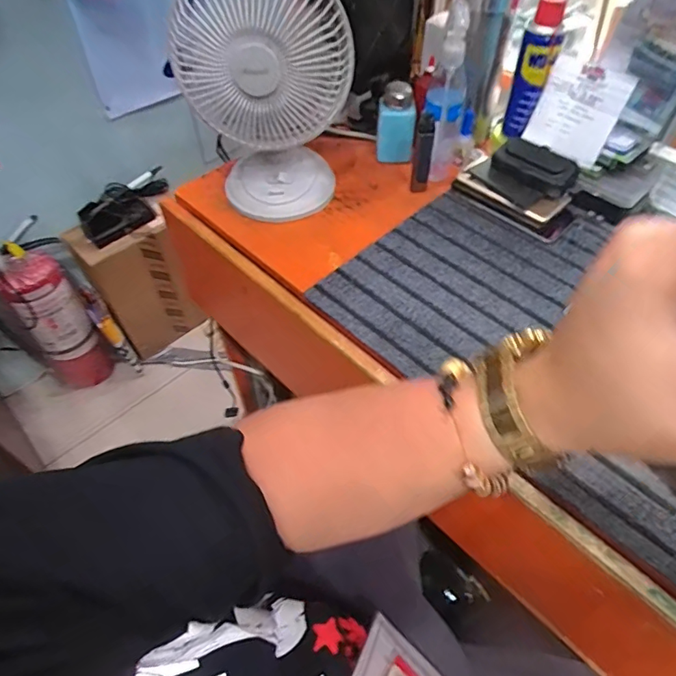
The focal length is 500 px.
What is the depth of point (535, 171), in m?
0.615
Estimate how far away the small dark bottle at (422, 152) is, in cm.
66.5
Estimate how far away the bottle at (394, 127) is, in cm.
71.1
